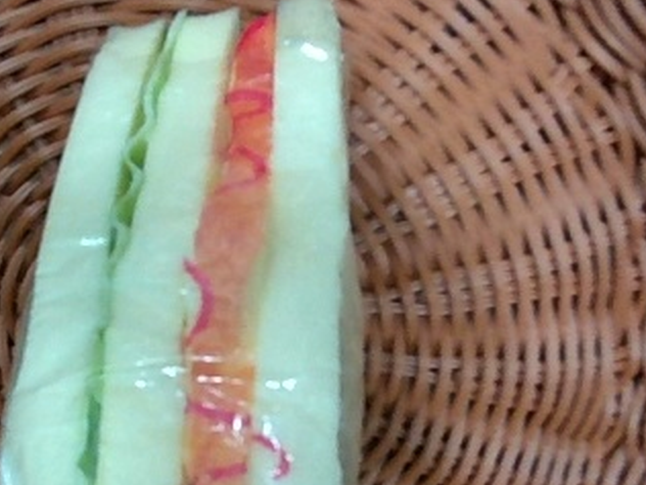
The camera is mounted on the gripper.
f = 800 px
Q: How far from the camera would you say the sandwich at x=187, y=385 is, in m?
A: 0.104 meters
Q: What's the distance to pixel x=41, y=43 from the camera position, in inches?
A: 6.8 inches
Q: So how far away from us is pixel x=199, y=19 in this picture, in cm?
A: 14.5 centimeters
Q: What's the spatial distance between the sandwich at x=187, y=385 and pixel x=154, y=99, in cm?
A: 5.2 centimeters
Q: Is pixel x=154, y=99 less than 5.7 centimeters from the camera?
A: No
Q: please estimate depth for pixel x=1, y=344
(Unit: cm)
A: 18.3 centimeters
